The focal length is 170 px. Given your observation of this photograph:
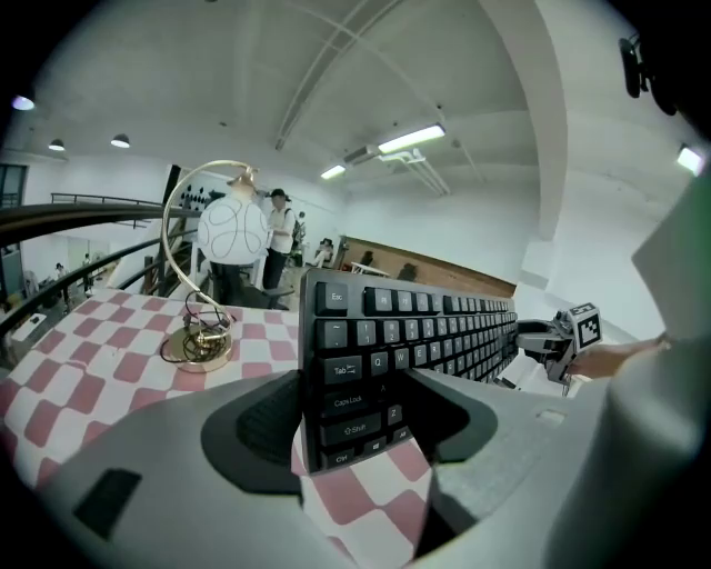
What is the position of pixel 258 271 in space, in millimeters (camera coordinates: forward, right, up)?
(1751, -1068, 167)

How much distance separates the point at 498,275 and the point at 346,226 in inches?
194.83

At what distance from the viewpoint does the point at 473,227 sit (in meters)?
2.60

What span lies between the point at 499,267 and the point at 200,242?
331.6 centimetres

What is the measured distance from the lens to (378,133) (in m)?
2.68

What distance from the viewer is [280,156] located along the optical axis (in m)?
4.40

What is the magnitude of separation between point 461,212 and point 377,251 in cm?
232.2

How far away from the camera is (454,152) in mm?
2215

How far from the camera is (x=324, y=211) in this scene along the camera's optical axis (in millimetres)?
5871

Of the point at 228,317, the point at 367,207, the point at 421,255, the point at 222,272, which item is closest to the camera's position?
the point at 228,317

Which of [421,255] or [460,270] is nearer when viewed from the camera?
[460,270]

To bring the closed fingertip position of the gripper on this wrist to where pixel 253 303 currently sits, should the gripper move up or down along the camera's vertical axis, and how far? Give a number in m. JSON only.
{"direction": "down", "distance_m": 0.072}

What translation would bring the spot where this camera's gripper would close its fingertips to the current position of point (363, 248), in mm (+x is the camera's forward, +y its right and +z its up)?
(4902, 304, 1206)

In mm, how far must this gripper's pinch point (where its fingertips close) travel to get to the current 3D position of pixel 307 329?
46

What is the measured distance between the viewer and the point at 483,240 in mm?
2452

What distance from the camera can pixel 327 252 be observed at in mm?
5880

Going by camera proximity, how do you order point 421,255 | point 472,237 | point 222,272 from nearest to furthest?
point 222,272
point 472,237
point 421,255

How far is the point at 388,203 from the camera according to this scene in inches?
172.47

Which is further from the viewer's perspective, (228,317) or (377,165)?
(377,165)

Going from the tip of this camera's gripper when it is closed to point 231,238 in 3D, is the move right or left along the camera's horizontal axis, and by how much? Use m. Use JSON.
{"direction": "left", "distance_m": 0.218}

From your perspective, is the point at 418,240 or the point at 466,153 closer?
the point at 466,153

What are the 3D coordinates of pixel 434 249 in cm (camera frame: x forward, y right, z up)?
(321.6, 166.3, 75.8)

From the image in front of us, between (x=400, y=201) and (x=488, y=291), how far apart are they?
118.10 inches

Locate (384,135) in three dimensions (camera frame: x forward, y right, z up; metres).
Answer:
(2.648, 0.621, 2.996)

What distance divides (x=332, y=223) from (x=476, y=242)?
495.8cm

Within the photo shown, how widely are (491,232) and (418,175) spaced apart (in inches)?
66.03

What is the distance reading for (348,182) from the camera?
526.1cm
